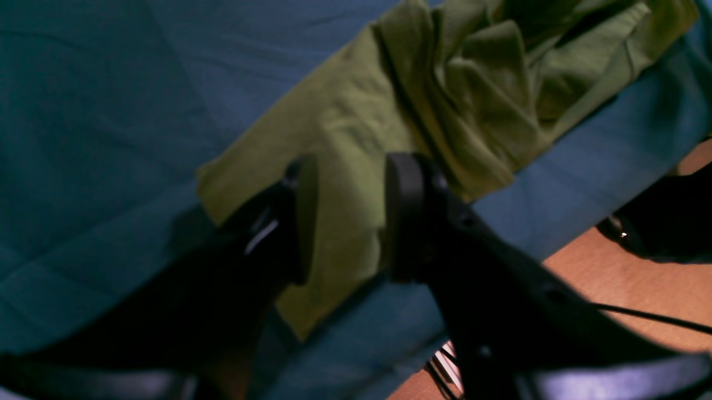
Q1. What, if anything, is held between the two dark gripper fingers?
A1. Nothing gripped yet

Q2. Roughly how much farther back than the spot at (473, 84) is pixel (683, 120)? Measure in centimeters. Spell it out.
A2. seven centimetres

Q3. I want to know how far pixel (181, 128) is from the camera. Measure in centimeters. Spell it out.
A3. twenty centimetres

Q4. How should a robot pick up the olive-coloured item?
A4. Pinch a fold or edge of the fabric gently and lift it slowly so it doesn't snag or drag the blue fabric beneath.

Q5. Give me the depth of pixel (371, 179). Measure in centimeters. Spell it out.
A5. fifteen centimetres

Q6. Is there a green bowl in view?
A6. No, there is no green bowl in view.

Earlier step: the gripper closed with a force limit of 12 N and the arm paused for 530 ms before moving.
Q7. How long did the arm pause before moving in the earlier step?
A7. 530 ms

